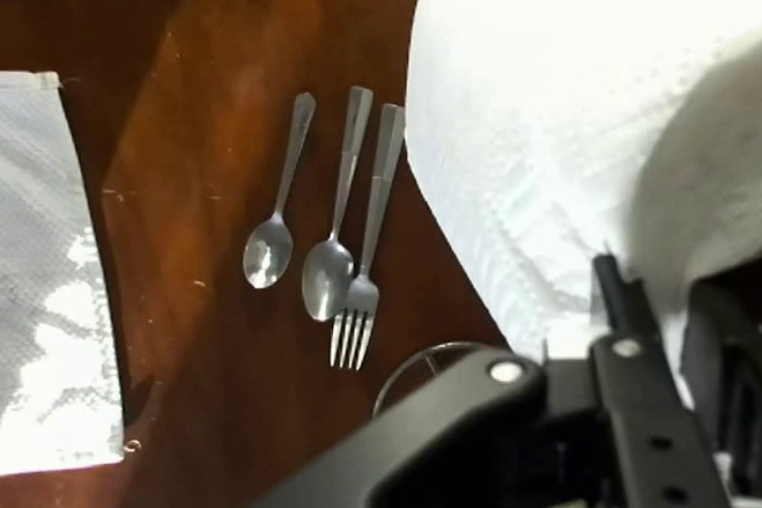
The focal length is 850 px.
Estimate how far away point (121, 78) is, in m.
0.550
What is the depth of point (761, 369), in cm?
12.4
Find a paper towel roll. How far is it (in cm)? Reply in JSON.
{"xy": [727, 75], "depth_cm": 13.2}
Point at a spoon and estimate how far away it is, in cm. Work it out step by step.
Location: (327, 263)
Opposite edges: (316, 319), (372, 95)
Span in the image = sqrt((372 - 316)^2 + (319 - 95)^2) = 231 px
True span ≈ 15.8 cm
Distance from the camera = focal length * true span / span in the image = 850 * 15.8 / 231 = 58.1 cm
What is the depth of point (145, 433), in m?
0.595
